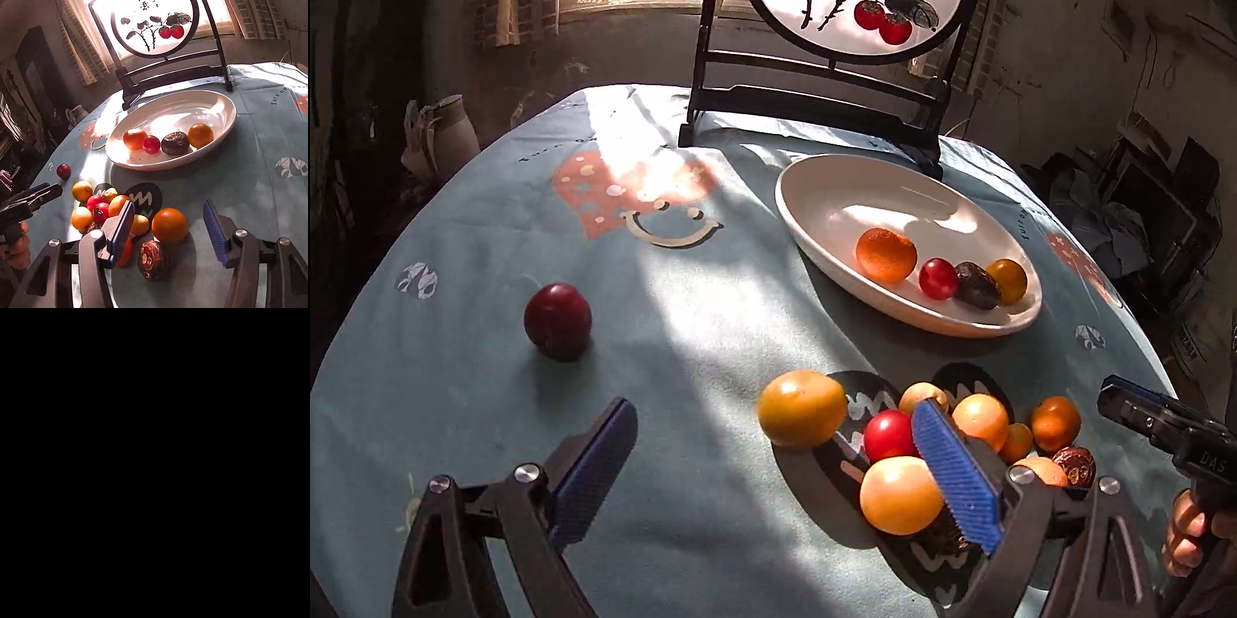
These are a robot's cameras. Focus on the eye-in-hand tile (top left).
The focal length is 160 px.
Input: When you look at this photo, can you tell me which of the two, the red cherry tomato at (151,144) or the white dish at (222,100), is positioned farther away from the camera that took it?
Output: That's the white dish.
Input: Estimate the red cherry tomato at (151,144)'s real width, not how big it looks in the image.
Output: Maybe 3.1 centimetres.
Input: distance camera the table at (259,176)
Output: 17.1 centimetres or so.
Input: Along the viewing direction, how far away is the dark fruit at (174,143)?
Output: Roughly 22.3 centimetres.
